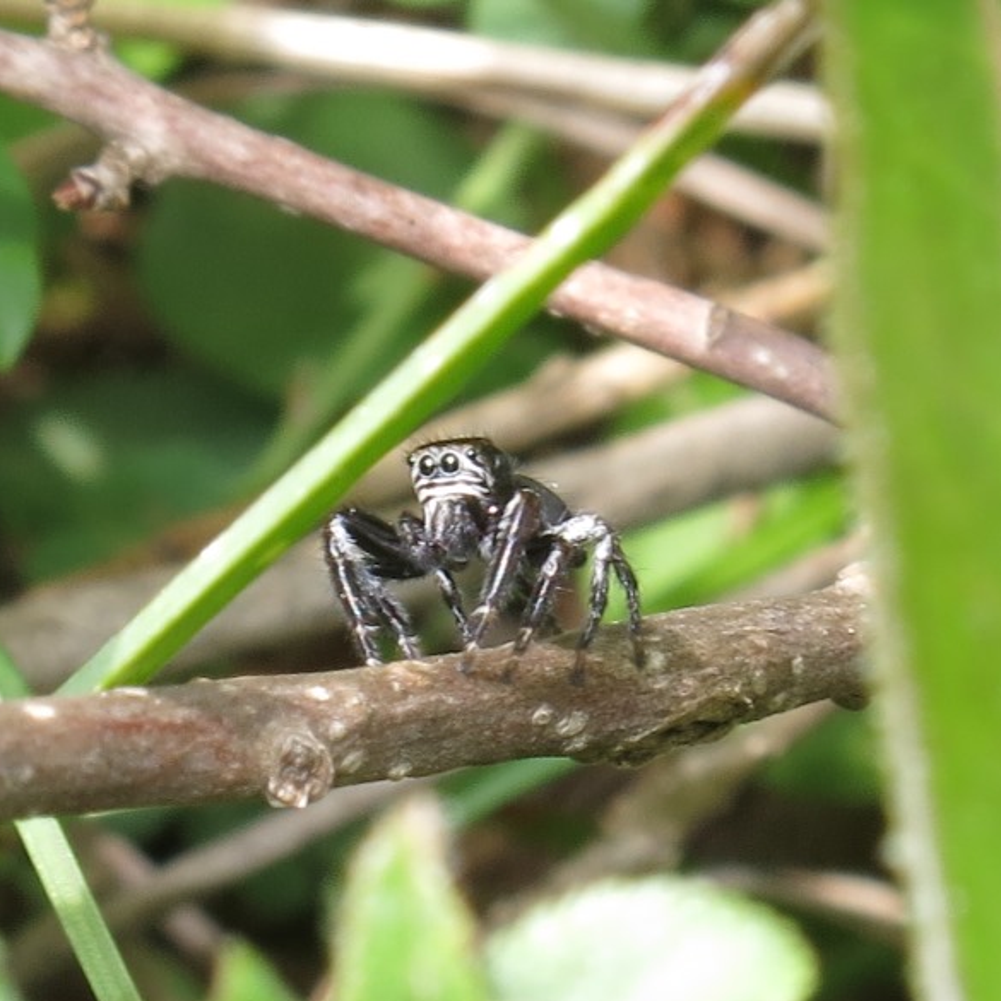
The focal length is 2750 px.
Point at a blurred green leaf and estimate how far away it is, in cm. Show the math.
Pixel: (284, 257)
Opposite edges: (187, 349), (421, 106)
Apparent size = sqrt((421 - 187)^2 + (349 - 106)^2) = 337 px
Physical size ≈ 1.1 cm
Depth = focal length * physical size / apparent size = 2750 * 1.1 / 337 = 9.0 cm
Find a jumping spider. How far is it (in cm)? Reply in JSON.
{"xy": [464, 536], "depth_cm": 7.4}
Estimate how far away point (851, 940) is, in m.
0.077
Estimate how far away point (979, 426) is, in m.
0.039
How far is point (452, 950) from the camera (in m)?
0.037
